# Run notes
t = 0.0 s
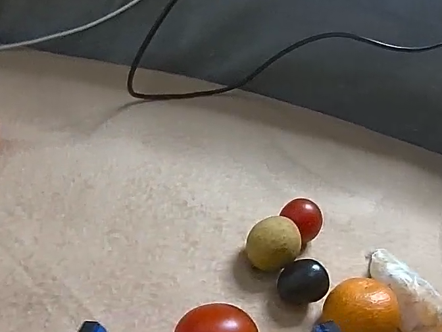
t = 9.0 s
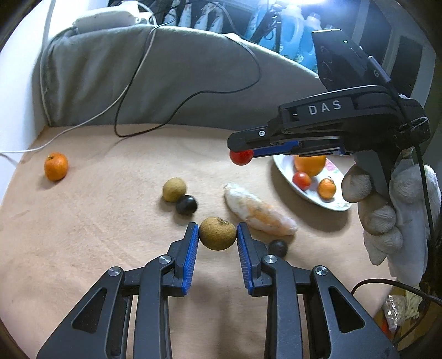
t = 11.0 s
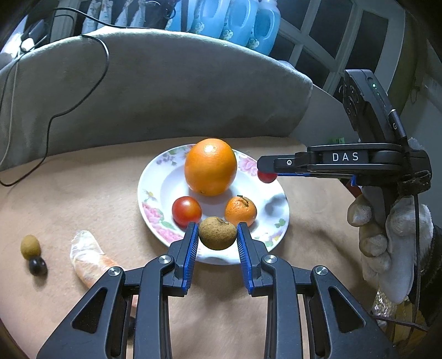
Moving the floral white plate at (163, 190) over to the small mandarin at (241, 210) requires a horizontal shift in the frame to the right.
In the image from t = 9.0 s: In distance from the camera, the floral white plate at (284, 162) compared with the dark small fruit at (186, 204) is farther.
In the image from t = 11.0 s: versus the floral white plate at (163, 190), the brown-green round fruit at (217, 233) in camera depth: closer
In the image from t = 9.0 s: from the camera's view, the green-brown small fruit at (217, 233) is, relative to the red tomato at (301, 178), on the left.
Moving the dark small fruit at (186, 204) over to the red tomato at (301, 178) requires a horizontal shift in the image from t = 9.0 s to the right.
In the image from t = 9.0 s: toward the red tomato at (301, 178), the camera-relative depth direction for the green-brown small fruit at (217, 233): farther
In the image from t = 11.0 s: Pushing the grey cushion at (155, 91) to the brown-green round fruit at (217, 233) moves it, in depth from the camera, closer
